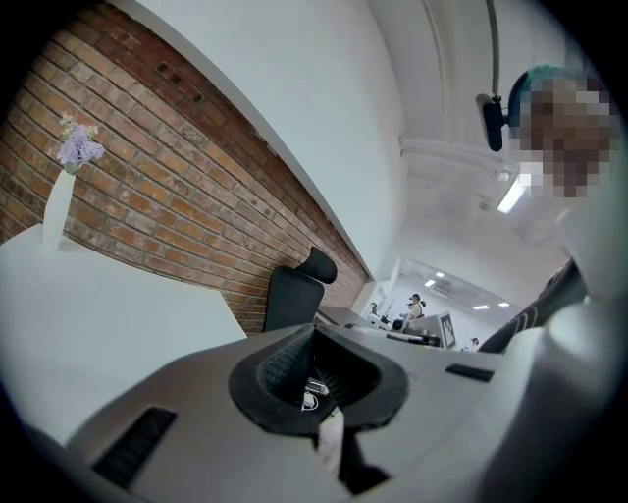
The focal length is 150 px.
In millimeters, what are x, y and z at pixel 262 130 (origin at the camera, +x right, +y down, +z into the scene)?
(-197, -470, 466)

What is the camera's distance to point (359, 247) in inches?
56.68

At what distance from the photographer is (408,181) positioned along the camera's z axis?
7.383ft

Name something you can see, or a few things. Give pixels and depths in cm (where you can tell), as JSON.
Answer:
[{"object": "thin white vase", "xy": [56, 211]}, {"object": "black chair", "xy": [293, 294], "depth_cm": 88.8}, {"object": "red brick wall", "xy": [167, 177]}]

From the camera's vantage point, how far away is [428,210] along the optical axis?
2635 millimetres

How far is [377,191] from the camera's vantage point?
131.1cm

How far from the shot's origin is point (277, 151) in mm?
573

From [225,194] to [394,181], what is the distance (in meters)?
1.907

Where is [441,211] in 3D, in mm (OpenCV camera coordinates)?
(2596, -805, 2423)

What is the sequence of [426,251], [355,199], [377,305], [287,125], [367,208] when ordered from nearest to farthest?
[287,125], [355,199], [367,208], [426,251], [377,305]

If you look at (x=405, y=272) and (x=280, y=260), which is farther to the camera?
(x=405, y=272)

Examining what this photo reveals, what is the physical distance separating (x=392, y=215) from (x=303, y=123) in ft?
6.600

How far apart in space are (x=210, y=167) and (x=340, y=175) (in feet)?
2.197

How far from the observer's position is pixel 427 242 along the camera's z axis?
2.566 metres

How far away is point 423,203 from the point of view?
254.4 cm

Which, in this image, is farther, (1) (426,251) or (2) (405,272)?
(2) (405,272)

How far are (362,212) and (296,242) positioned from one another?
25.59 inches

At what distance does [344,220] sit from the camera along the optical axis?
40.90 inches
